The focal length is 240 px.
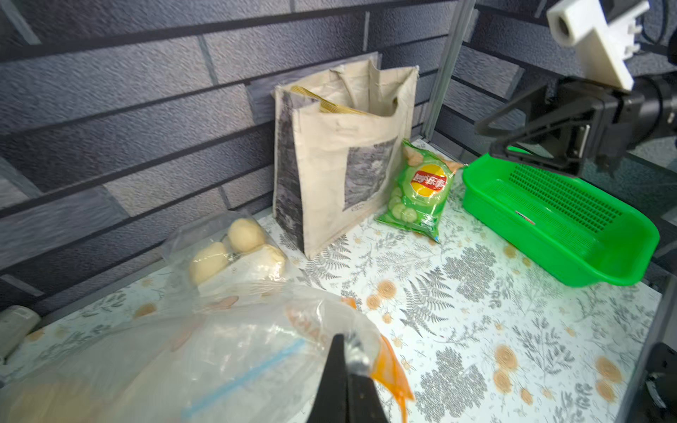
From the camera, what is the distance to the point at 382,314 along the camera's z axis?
1.567 ft

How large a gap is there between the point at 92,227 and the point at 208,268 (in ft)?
0.690

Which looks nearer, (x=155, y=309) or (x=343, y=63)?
(x=155, y=309)

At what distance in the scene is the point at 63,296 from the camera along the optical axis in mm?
462

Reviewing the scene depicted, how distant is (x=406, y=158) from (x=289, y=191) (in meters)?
0.295

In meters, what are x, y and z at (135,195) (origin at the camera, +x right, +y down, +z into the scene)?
(-0.388, -0.026, 0.446)

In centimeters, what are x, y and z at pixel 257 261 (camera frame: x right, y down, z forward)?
(-16.5, 9.3, 46.4)

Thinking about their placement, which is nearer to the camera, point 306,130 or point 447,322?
point 306,130

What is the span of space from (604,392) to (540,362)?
0.098m

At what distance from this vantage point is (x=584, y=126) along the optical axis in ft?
0.678

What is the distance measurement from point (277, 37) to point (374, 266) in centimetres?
47.9

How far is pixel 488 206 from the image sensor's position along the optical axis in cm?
58.9

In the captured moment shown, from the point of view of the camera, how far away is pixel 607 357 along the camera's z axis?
441 mm

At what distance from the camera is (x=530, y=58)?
0.608 meters

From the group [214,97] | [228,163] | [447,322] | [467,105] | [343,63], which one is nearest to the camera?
[214,97]

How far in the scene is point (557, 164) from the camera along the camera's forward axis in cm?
22.9

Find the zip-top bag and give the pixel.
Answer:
[226, 341]

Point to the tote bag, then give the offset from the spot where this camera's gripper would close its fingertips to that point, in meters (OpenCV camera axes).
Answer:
[341, 146], offset (-0.002, -0.153, 0.316)

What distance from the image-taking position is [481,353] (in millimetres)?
440
